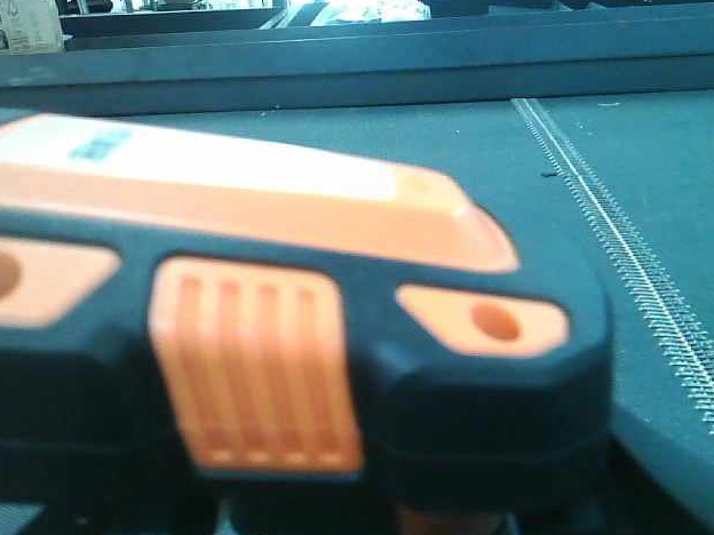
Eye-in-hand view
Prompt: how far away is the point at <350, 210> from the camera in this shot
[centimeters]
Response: Around 7.7 centimeters.

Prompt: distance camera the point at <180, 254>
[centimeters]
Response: The depth is 7.0 centimeters.

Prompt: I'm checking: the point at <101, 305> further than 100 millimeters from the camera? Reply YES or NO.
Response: NO

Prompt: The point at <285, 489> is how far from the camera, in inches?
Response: Around 2.8 inches.

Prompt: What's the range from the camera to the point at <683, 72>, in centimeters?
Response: I'd say 65.3 centimeters.

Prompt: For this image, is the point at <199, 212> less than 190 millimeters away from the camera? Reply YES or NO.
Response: YES

